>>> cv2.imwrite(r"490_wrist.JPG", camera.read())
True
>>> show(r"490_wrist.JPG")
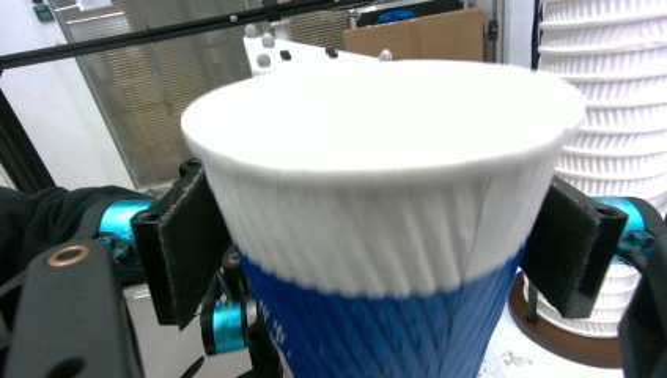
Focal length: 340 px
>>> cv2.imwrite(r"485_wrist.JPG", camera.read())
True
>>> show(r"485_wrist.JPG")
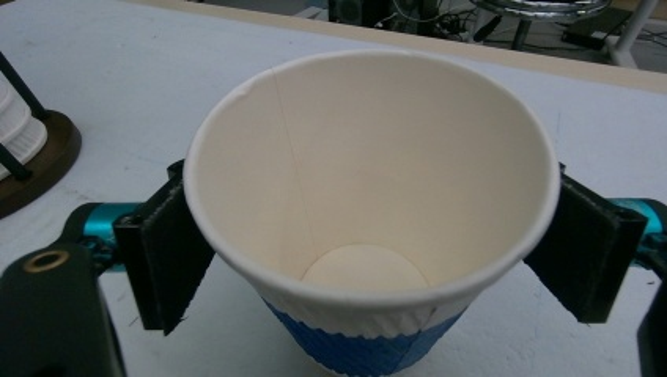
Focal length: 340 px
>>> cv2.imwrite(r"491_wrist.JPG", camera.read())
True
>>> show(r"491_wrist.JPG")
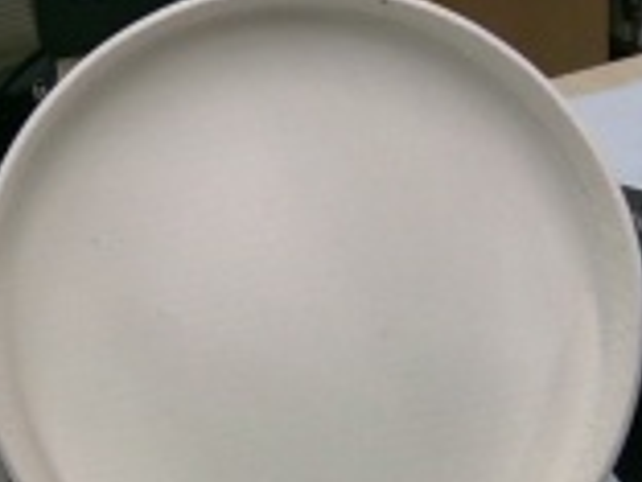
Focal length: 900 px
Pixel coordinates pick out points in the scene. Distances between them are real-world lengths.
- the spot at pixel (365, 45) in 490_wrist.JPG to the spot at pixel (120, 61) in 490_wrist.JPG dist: 1.20 m
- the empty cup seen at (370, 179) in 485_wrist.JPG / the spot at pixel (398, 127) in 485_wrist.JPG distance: 0.02 m
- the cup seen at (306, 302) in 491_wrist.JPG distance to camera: 0.09 m
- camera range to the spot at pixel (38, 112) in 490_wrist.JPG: 1.52 m
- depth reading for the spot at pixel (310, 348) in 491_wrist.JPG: 0.09 m
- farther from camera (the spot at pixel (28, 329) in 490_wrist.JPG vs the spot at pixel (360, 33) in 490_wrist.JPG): The spot at pixel (360, 33) in 490_wrist.JPG
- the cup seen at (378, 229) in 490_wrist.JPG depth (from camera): 0.05 m
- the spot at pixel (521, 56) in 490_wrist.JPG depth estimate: 1.69 m
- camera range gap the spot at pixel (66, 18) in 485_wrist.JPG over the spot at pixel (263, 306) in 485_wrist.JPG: 0.26 m
